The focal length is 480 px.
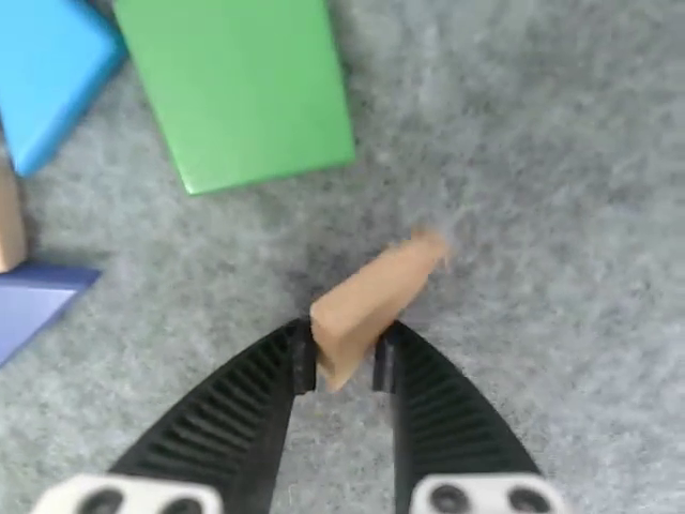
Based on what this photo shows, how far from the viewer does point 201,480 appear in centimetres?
7.8

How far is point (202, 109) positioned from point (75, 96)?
24mm

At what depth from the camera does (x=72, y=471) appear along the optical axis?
142mm

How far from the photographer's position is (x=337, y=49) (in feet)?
0.309

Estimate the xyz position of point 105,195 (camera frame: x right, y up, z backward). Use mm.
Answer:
(-51, 12, -107)

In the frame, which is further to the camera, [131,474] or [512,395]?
[512,395]

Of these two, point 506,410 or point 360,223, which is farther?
point 506,410

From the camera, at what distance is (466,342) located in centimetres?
12.3

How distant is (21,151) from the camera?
9.8 cm

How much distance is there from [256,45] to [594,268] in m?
0.089

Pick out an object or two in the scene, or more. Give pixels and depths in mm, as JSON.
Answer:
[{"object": "green square", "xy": [252, 92], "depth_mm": 94}]

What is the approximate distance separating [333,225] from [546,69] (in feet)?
0.175

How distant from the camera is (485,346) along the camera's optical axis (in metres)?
0.124

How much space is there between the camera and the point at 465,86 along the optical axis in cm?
9.7

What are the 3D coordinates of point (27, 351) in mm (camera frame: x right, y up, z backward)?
(-79, -26, -125)

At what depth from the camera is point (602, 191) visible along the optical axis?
106mm

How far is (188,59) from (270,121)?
0.061 feet

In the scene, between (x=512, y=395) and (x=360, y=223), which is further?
(x=512, y=395)
